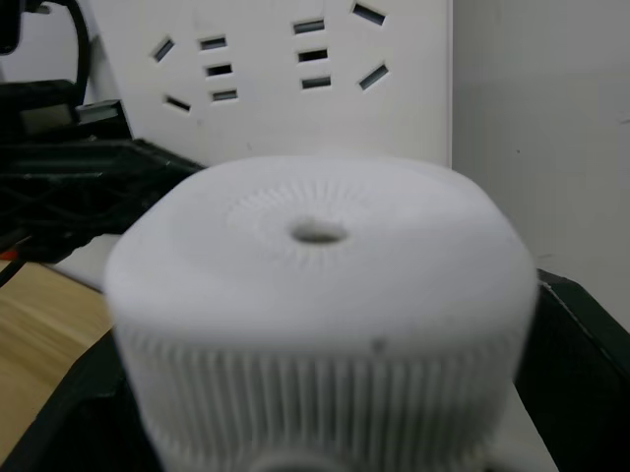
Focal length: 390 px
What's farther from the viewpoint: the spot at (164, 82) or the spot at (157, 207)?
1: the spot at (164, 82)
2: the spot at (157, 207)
1
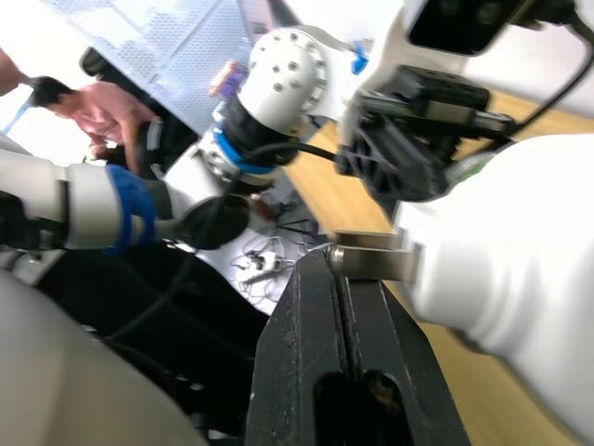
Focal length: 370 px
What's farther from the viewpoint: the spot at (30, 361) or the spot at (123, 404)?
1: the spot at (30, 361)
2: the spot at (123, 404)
2
